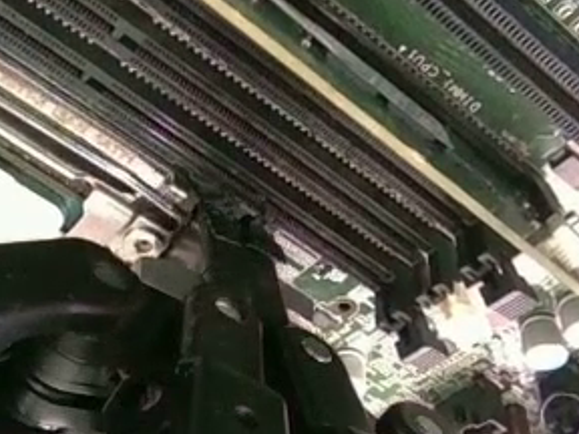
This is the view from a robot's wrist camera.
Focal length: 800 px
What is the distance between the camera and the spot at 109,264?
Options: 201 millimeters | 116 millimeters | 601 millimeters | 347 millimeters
116 millimeters
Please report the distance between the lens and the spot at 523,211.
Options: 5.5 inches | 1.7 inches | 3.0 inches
5.5 inches
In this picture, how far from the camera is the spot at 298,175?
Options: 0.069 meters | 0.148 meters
0.148 meters
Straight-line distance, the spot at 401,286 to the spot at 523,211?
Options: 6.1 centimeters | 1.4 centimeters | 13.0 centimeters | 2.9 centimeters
2.9 centimeters
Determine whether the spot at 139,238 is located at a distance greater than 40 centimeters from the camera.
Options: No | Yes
No
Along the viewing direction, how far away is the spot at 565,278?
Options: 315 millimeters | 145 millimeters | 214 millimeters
145 millimeters
